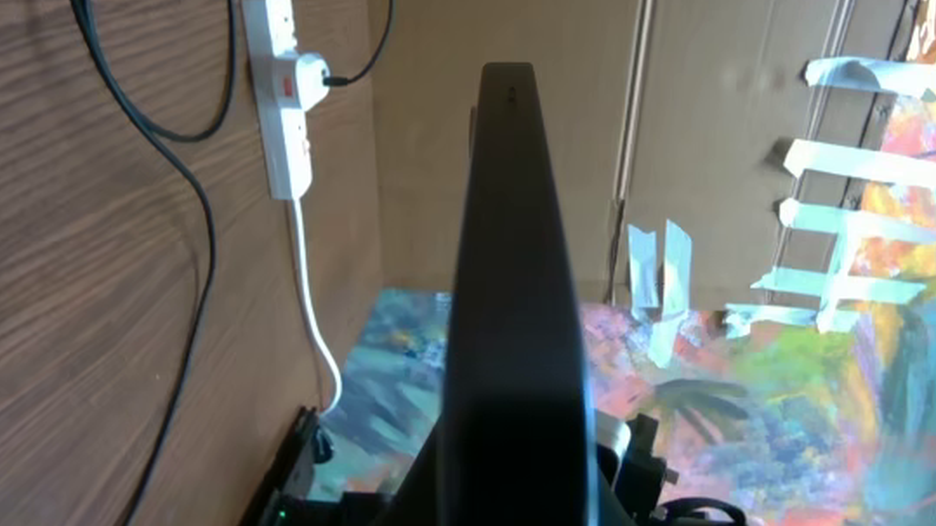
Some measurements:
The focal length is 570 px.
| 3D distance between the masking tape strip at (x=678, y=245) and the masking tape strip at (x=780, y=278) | 21.5 cm |
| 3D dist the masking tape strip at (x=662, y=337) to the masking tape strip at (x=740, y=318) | 15.7 cm |
